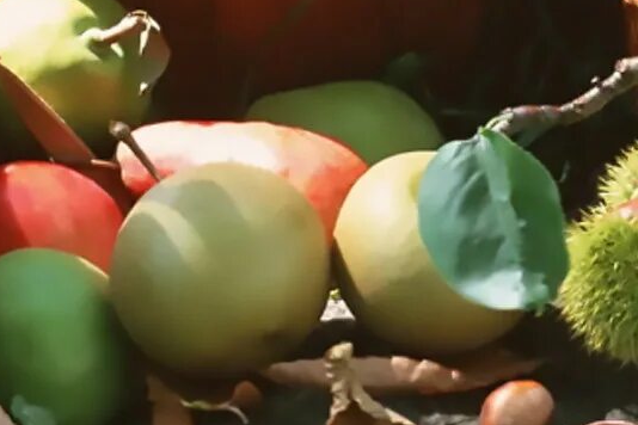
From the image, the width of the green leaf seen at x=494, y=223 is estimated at 1.6 inches.
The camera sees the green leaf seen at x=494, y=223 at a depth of 38.9 inches.
